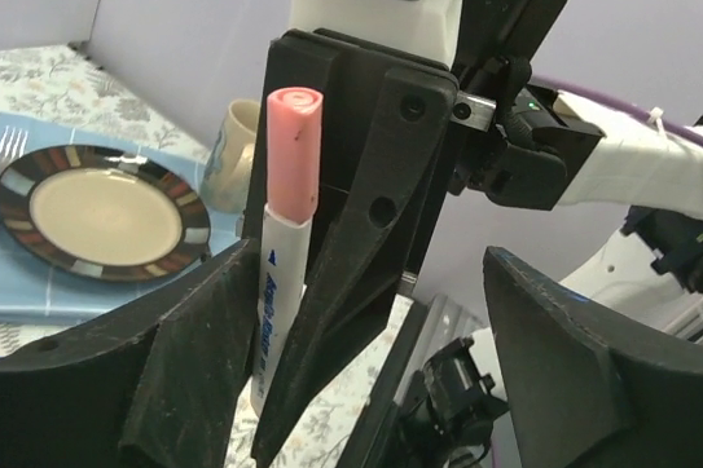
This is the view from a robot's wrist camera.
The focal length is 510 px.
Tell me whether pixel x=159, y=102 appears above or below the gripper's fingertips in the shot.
In the shot, pixel x=159, y=102 is above the gripper's fingertips.

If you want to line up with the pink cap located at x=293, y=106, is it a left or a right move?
Easy: left.

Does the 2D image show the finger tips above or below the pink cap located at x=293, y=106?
The finger tips appear below the pink cap located at x=293, y=106 in the 2D image.

